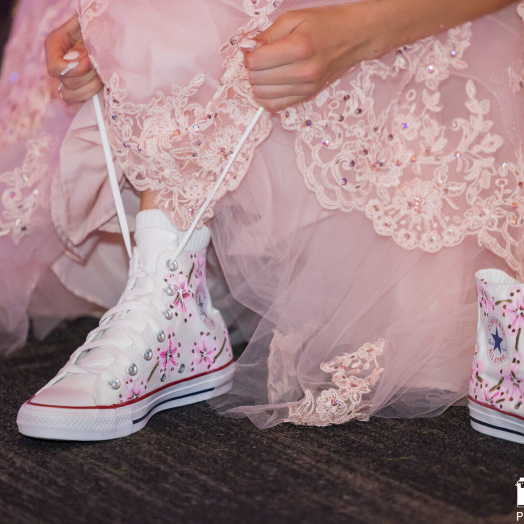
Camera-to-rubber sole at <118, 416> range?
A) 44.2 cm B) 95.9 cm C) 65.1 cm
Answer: B
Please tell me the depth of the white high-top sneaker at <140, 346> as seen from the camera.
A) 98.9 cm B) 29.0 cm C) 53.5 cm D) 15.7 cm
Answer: A
